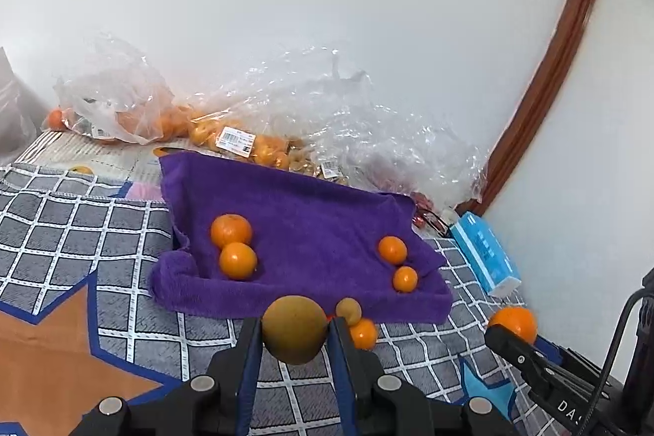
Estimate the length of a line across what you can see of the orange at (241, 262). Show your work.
True span ≈ 3.3 cm
Opposite edges: (220, 254), (254, 267)
Span in the image = sqrt((254 - 220)^2 + (267 - 254)^2) = 36 px
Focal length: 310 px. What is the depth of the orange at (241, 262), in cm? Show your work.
Depth = focal length * true span / span in the image = 310 * 3.3 / 36 = 28.4 cm
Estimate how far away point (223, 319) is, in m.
0.249
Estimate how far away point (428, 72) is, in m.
0.508
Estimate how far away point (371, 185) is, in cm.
51.7
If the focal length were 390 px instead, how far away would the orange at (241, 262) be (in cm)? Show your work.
Depth = focal length * true span / span in the image = 390 * 3.3 / 36 = 35.8 cm
